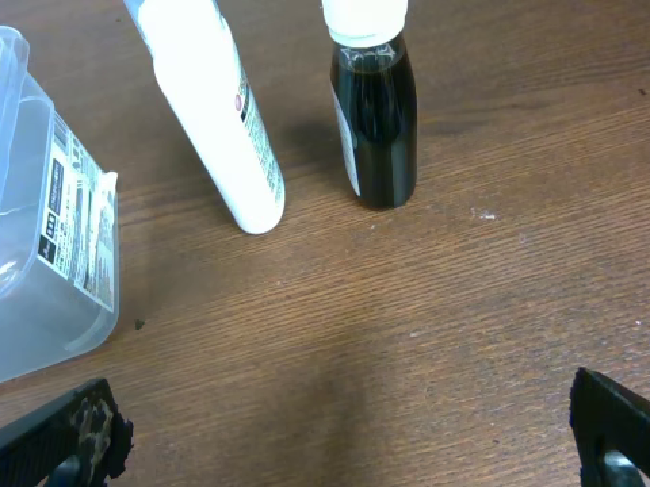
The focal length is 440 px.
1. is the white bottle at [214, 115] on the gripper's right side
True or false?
False.
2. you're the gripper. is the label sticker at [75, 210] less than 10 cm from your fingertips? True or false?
False.
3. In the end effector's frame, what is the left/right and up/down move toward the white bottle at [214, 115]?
Left 4.4 cm and up 4.5 cm.
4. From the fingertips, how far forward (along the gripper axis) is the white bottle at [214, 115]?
10.4 cm.
